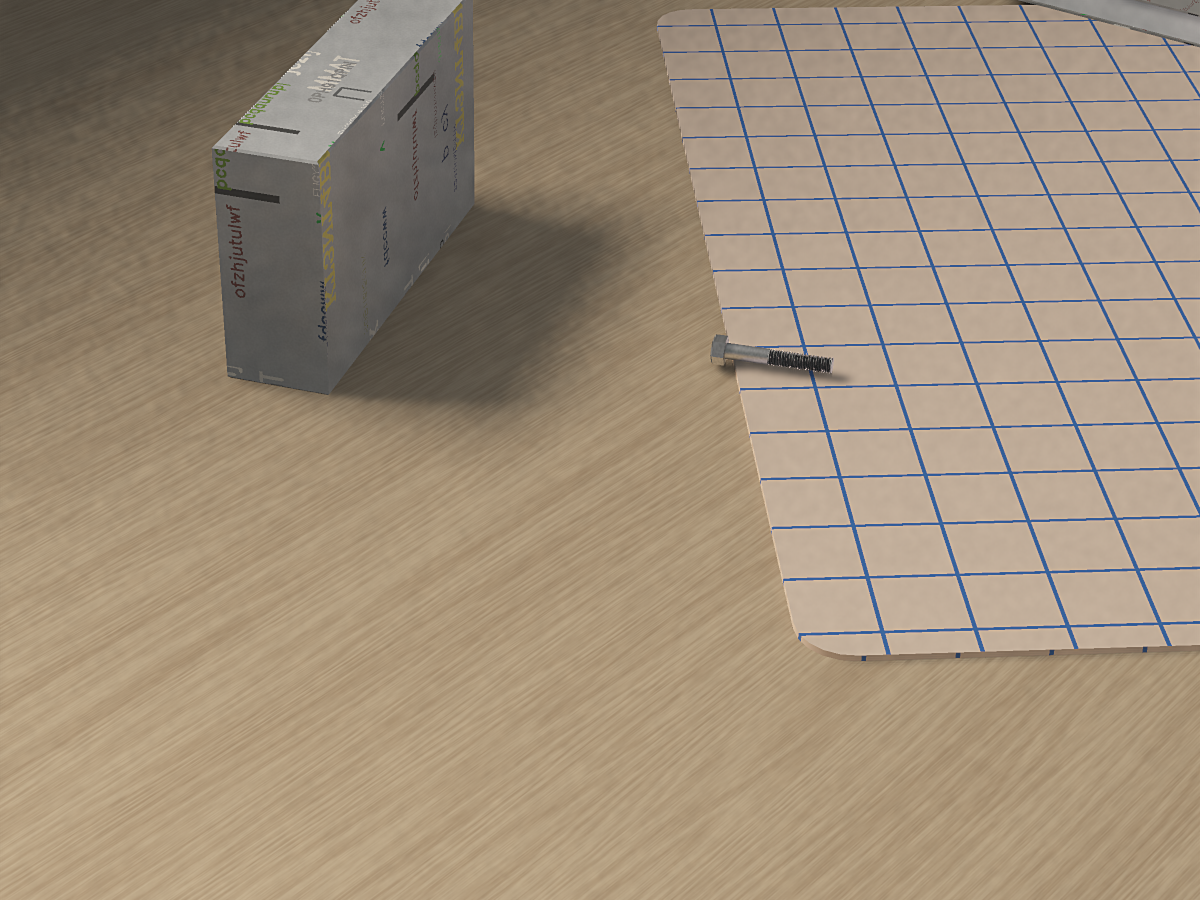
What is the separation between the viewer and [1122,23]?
119.6 cm

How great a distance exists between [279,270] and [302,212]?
1.02 inches

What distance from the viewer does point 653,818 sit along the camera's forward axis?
729mm

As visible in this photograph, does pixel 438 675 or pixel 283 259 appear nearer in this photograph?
pixel 438 675

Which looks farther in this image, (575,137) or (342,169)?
(575,137)

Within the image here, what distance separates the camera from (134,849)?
2.343 feet

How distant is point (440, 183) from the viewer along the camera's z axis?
0.994 m

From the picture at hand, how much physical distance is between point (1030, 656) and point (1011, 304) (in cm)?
21.6

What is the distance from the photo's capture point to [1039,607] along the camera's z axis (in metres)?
0.813

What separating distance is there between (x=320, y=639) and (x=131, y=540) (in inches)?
3.28

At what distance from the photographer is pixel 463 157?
101.5 centimetres

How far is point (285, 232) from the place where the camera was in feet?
2.902

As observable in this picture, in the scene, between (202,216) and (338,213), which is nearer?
(338,213)

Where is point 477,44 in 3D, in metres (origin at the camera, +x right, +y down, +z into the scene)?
(-0.055, -0.182, 1.172)

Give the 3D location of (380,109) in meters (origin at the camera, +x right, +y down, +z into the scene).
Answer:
(-0.077, -0.120, 0.915)

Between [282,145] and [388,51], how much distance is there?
0.084 metres

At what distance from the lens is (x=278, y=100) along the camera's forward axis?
906mm

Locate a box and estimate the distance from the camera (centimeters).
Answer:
[343, 188], 89.3 centimeters
